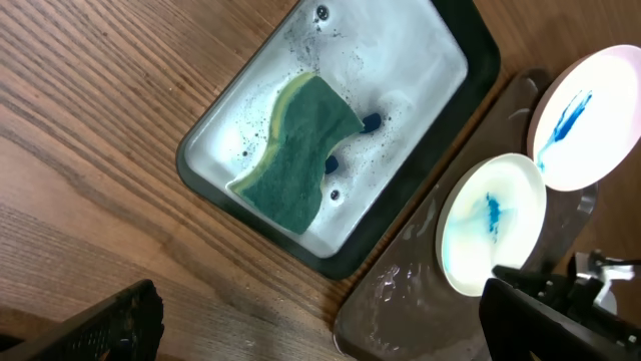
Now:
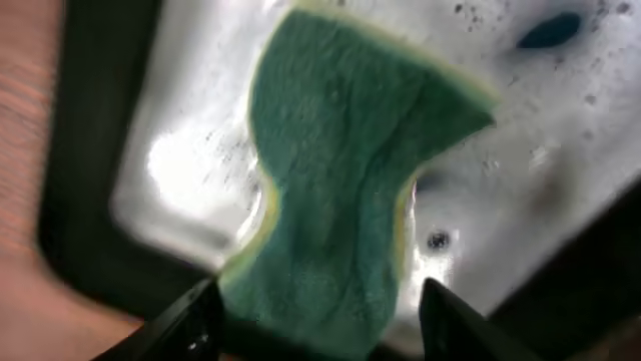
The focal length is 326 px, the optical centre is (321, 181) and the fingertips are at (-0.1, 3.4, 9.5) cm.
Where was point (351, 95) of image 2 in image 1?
[325, 108]
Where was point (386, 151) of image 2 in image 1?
[329, 132]
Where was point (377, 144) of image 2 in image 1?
[327, 128]
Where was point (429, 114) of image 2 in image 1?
[346, 121]
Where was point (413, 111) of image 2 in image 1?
[341, 119]
